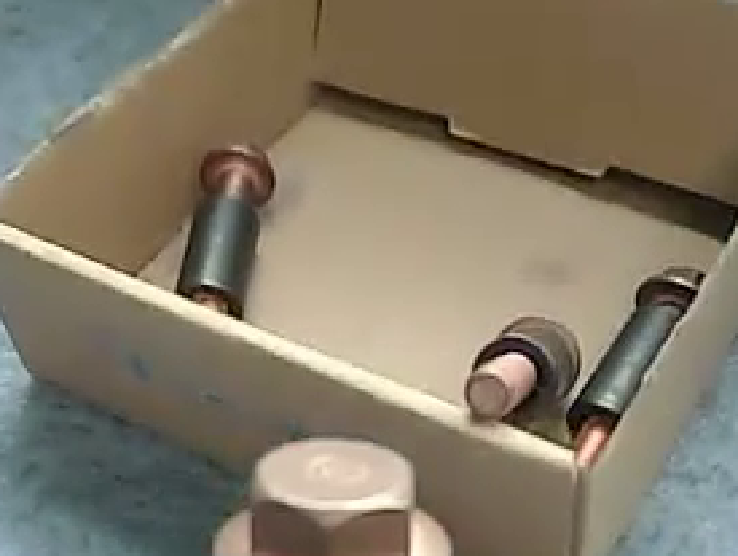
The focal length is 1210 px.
### So how far away from us is the point at [508, 484] in this picture in centimetres? Leave out the unit.
21.8

### How far away from the viewer does the point at [645, 81] sit in centimetres? Leave out the unit.
31.7

### Compute the depth of the point at [377, 6] in camera coordinates. [centimetres] Leave out the unit.
35.5

### am i right that the point at [197, 385] is further from camera than the point at [307, 122]
no

### Would you say the point at [511, 103] lies more than 20cm from where the camera is?
yes

